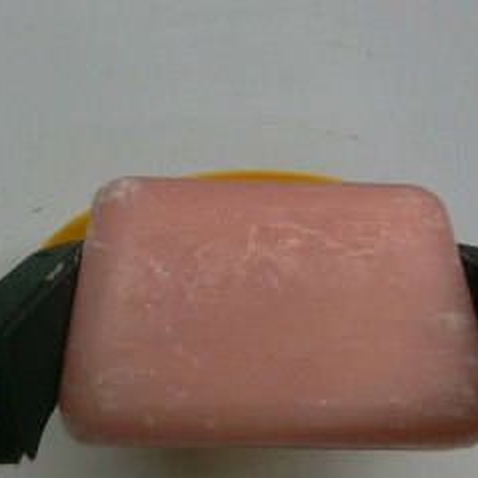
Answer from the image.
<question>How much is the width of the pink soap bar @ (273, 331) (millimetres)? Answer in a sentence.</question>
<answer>To fit around the pink soap bar @ (273, 331), the fingers should spread 48 mm.</answer>
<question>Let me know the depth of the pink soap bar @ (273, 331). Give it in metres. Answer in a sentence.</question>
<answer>The distance from the camera to the pink soap bar @ (273, 331) is 0.074 m.</answer>
